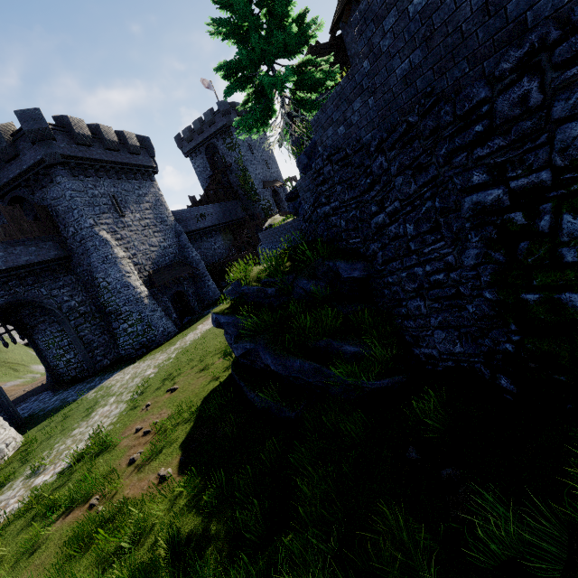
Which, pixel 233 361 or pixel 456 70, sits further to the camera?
pixel 233 361

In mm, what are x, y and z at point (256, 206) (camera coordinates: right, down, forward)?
(-4940, -12733, 44531)

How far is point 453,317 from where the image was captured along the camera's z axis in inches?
201

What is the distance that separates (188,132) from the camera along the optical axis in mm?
44062

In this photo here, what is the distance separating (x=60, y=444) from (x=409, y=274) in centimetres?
1474

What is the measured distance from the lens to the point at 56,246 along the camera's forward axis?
20.4 meters

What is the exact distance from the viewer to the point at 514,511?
9.98 feet

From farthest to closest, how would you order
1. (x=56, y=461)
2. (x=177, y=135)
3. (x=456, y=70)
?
(x=177, y=135)
(x=56, y=461)
(x=456, y=70)

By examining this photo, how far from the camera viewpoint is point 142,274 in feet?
76.1

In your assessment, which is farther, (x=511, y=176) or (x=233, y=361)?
(x=233, y=361)

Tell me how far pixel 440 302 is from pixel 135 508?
7921mm

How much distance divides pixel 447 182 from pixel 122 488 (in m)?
10.5

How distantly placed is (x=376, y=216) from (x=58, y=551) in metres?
10.6

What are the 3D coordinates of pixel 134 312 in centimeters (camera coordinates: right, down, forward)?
(-1131, 168, 2111)

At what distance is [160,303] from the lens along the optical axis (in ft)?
78.9

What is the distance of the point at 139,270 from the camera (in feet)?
75.6

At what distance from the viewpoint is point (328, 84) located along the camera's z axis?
1262 cm

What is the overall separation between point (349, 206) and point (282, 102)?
7.09m

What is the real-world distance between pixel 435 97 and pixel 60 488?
13.7 metres

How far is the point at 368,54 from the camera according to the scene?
537 cm

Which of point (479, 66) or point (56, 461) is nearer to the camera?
point (479, 66)

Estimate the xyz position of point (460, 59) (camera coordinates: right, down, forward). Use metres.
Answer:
(2.33, -3.13, 3.94)

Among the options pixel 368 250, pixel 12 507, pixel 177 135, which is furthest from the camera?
pixel 177 135
